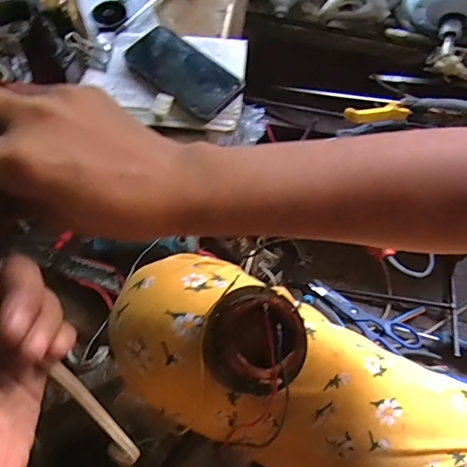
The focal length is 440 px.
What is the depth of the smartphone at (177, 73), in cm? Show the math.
Edge pixels: (136, 41), (228, 105)
Physical size across the line of sight ≈ 15.1 cm
Size in the image = sqrt((228 - 136)^2 + (105 - 41)^2) = 112 px
Depth = focal length * physical size / size in the image = 440 * 15.1 / 112 = 59.3 cm
